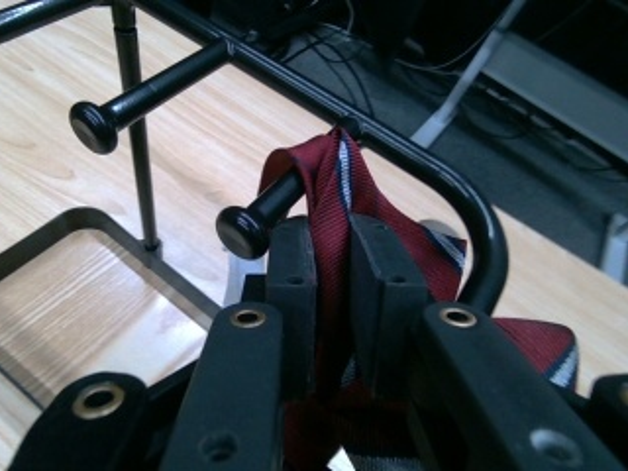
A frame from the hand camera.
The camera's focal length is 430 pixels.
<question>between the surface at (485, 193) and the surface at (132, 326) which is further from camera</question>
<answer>The surface at (485, 193) sits farther back.</answer>
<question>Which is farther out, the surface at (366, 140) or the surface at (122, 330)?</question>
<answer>the surface at (122, 330)</answer>
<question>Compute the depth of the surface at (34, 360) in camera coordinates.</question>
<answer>8.8 inches, roughly.</answer>
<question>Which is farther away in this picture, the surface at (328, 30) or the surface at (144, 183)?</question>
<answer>The surface at (328, 30), it's more distant.</answer>
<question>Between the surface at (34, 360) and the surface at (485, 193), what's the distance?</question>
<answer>About 58.1 inches apart.</answer>
